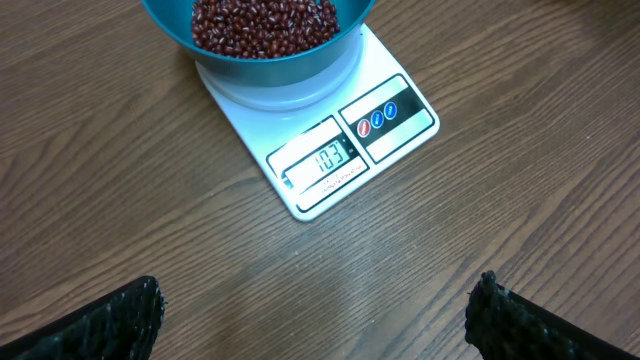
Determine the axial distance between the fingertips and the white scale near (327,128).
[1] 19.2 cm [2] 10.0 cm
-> 1
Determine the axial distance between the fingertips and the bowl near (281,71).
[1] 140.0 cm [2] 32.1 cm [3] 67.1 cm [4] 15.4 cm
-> 4
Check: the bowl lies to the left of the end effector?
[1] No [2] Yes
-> 2
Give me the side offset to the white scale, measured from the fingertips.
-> Right: 0.5 cm
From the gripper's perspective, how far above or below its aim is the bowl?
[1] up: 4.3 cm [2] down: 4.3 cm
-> 1
